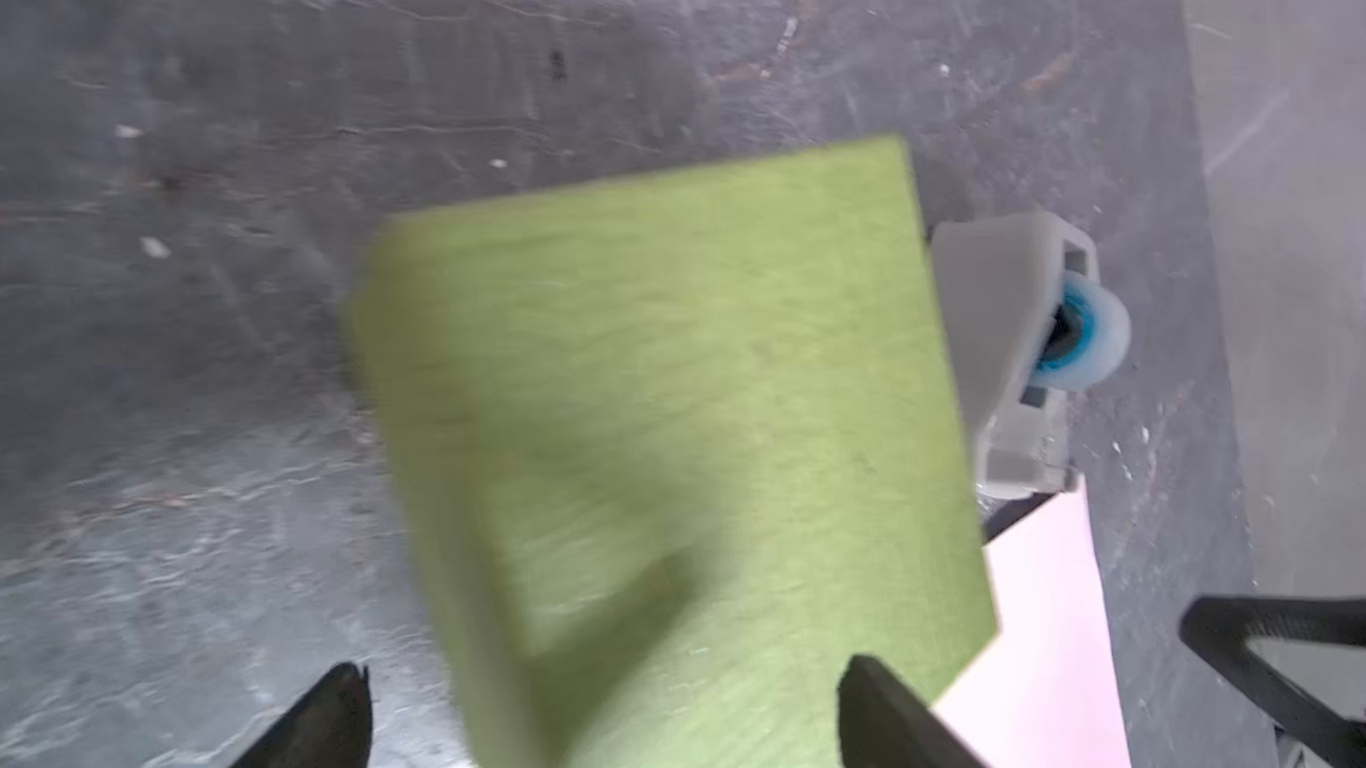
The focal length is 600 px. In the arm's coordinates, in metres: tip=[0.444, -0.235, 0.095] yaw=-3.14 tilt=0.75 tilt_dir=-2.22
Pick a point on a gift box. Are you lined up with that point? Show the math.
Gift box: pixel (675, 406)
Where the gripper would land, going straight down: (591, 696)
Offset right in the image ≈ 0.017 m
Offset up in the image ≈ 0.044 m
Image right, in the arm's axes = (cos(yaw), sin(yaw)) = (cos(-3.14), sin(-3.14)) = (-1.000, -0.002)
Image up, in the arm's axes = (-sin(yaw), cos(yaw)) = (0.002, -1.000)
Move = offset right · image right + offset up · image up = 0.017 · (-1.000, -0.002) + 0.044 · (0.002, -1.000) = (-0.017, -0.044) m
Goal = tip + move = (0.444, -0.235) + (-0.017, -0.044) = (0.427, -0.279) m
Distance to move = √((-0.017)² + (-0.044)²) = 0.047 m
Lined up (within 0.02 m)? 0.047 ≥ 0.02, so no
